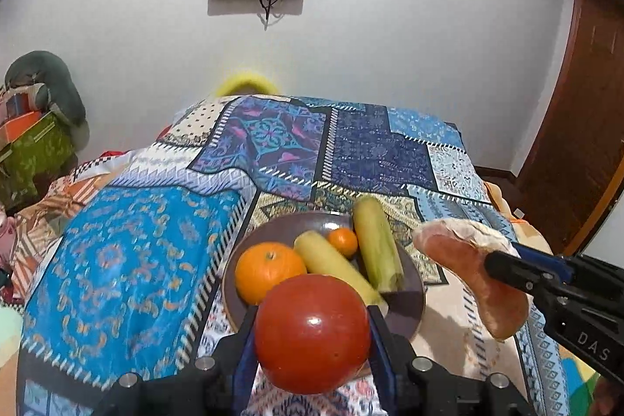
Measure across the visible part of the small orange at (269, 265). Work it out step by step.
Real span ~ 5.8 cm
Endpoints: (236, 287), (293, 250)
Span in pixels = sqrt((293 - 236)**2 + (287 - 250)**2) = 68 px
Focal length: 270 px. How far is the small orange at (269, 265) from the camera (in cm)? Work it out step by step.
Depth = focal length * real span / span in pixels = 270 * 5.8 / 68 = 23.0 cm
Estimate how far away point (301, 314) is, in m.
0.091
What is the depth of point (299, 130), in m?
0.475
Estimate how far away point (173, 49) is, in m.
0.831
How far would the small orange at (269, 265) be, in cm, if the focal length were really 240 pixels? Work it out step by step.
Depth = focal length * real span / span in pixels = 240 * 5.8 / 68 = 20.5 cm
